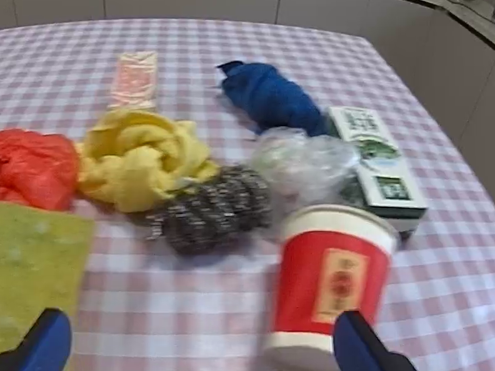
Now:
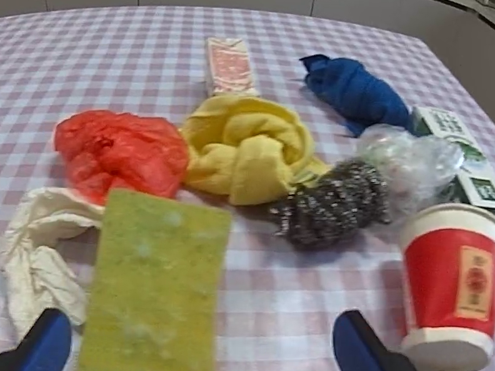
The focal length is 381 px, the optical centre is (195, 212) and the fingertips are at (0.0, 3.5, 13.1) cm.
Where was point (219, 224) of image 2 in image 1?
[81, 231]
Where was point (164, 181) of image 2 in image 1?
[52, 193]
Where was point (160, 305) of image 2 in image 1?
[25, 301]
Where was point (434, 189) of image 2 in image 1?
[328, 190]
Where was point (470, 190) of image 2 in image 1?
[371, 190]
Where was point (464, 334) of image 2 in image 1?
[317, 340]
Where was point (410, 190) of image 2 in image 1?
[298, 192]
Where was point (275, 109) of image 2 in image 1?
[158, 120]
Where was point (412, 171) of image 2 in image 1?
[298, 173]
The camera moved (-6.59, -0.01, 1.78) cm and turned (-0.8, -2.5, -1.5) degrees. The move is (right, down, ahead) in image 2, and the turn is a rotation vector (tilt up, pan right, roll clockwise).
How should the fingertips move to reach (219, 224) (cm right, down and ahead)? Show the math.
Match in image 1: (81, 231)
Lens distortion: small
Without the rotation = (81, 231) rotated by (0.8, 2.5, 1.5) degrees = (99, 223)
Disparity in x = 99 - 219 = -120 px
Pixels from centre = 99 - 195 = -96 px
Depth = (focal length * move right - pixels from centre * move ahead) / disparity = (381 * (-6.59) - (-96) * 1.78) / (-120) = (-2510.79 - (-170.88)) / (-120) = -2339.91 / (-120) = 19.5 cm
Right of the camera = (x - centre x) * depth / focal length = (219 - 195) * 19.5 / 381 = 1.2 cm
Down from the camera = (y - centre y) * depth / focal length = (224 - 212) * 19.5 / 381 = 0.6 cm
From the fingertips = (right, down, depth) - fingertips = (1.2, 0.6, 19.5) - (0.0, 3.5, 13.1) = (1.2, -2.9, 6.4) cm
Between the fingers? no
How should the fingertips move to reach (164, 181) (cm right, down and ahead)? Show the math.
Match in image 1: (52, 193)
Lens distortion: too large to triangulate
Depth by eye: about 22.5 cm
Right of the camera = (x - centre x) * depth / focal length = (164 - 195) * 22.5 / 381 = -1.8 cm
Down from the camera = (y - centre y) * depth / focal length = (181 - 212) * 22.5 / 381 = -1.8 cm
From the fingertips = (right, down, depth) - fingertips = (-1.8, -1.8, 22.5) - (0.0, 3.5, 13.1) = (-1.8, -5.3, 9.4) cm
Between the fingers? no
